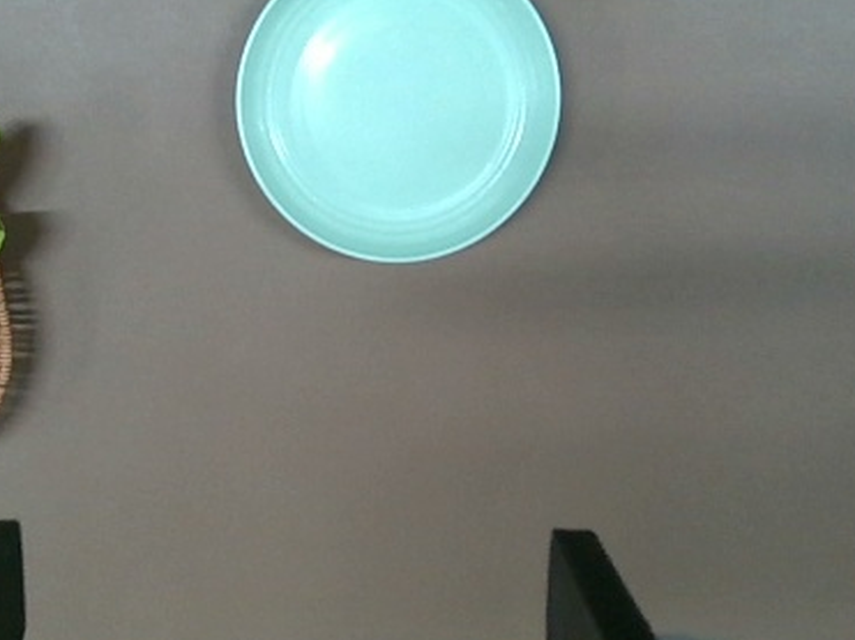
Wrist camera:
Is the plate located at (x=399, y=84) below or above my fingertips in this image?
above
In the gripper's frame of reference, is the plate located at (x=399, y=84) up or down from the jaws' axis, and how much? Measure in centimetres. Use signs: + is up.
12.6
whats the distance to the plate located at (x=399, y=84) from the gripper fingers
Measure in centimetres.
43.2
